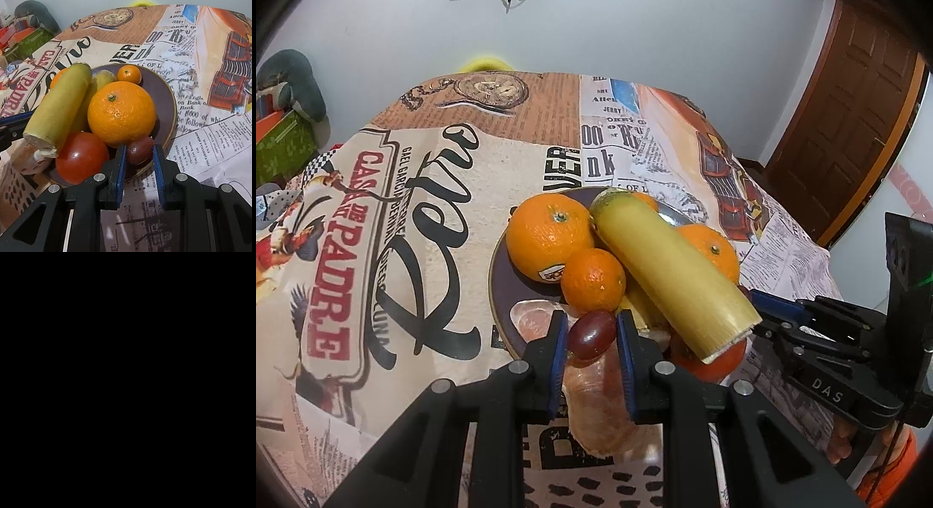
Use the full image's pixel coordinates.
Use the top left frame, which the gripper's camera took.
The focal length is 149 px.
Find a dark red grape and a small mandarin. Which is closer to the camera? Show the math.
Dark red grape: at (139, 151), depth ≈ 11.6 cm
Small mandarin: at (129, 75), depth ≈ 18.9 cm
Comparison: 11.6 < 18.9
Closer: dark red grape
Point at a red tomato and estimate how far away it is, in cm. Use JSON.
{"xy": [81, 157], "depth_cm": 10.5}
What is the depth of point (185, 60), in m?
0.236
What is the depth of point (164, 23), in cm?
34.9
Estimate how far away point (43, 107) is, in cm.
9.9
